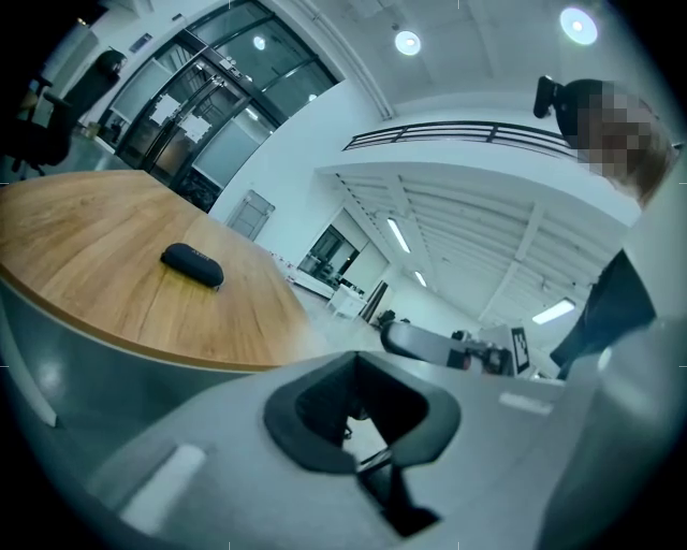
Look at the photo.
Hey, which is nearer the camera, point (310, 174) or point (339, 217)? Point (310, 174)
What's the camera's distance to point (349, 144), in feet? 10.2 feet
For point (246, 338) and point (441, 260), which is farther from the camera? Point (441, 260)
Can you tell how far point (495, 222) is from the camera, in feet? 5.1 feet
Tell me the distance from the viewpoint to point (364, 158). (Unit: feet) 6.8 feet
